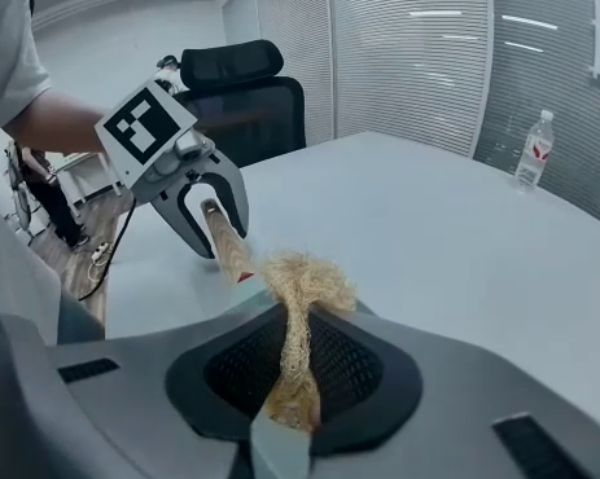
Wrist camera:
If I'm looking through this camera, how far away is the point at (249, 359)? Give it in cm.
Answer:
7.6 cm
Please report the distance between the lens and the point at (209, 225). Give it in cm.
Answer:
24.9 cm
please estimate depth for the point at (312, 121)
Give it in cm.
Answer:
151.5 cm
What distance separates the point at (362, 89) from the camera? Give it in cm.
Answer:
102.8 cm
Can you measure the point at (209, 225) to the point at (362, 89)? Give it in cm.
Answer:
134.1 cm
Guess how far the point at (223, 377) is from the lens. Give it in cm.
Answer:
6.1 cm
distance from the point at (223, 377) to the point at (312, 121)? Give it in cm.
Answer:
181.6 cm
